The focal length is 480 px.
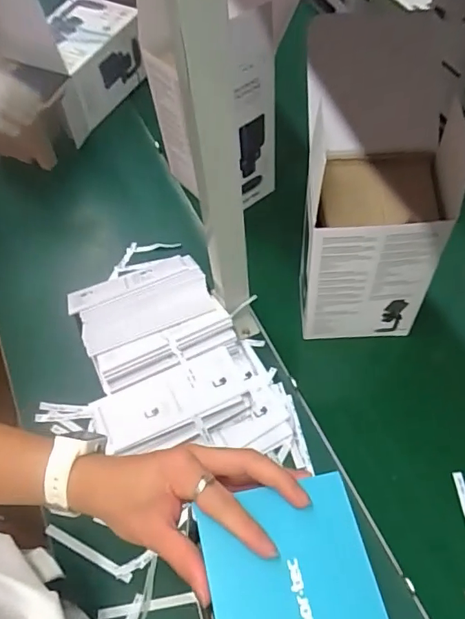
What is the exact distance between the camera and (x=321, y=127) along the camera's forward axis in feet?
1.73

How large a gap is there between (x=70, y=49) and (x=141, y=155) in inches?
8.15

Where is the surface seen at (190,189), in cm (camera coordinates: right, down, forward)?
(-7.4, -21.3, 89.5)

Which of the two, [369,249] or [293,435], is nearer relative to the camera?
[369,249]

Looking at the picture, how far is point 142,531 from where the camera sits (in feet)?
1.06

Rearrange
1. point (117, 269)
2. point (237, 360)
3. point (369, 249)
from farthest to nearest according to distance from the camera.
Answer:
point (117, 269) → point (237, 360) → point (369, 249)

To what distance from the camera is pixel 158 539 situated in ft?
1.05

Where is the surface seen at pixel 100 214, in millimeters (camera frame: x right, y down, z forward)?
(-244, -174, 938)

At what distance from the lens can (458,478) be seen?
22.05 inches

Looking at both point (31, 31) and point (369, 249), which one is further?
point (31, 31)

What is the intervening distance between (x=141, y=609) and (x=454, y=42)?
941 mm

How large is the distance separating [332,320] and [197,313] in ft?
0.61

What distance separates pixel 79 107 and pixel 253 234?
40.4cm

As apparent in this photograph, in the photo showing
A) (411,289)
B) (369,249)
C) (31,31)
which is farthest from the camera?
(31,31)

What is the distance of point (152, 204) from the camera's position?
0.93m

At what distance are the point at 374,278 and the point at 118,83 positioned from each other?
68.0 centimetres

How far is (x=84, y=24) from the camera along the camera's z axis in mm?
977

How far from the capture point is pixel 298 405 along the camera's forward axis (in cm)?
63.5

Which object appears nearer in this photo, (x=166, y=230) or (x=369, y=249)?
(x=369, y=249)

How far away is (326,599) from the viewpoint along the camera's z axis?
0.30m

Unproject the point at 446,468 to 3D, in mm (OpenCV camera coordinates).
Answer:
(267, 198, 570)

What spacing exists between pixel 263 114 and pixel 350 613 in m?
0.64

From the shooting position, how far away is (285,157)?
2.710 ft
